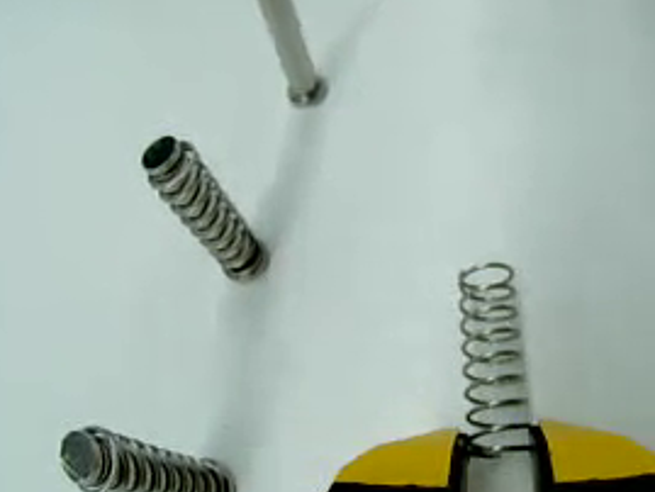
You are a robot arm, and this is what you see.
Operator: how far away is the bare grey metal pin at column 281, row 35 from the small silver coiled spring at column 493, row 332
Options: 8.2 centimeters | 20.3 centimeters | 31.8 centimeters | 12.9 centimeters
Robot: 12.9 centimeters
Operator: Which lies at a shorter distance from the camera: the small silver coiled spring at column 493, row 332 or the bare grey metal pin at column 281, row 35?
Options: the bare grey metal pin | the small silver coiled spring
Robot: the small silver coiled spring
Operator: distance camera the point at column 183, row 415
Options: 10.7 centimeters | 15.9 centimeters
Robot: 15.9 centimeters
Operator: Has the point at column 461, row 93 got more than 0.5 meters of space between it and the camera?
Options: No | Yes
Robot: No
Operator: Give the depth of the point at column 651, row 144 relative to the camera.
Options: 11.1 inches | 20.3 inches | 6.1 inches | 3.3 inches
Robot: 6.1 inches
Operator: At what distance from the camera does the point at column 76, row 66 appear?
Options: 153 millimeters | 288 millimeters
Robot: 288 millimeters
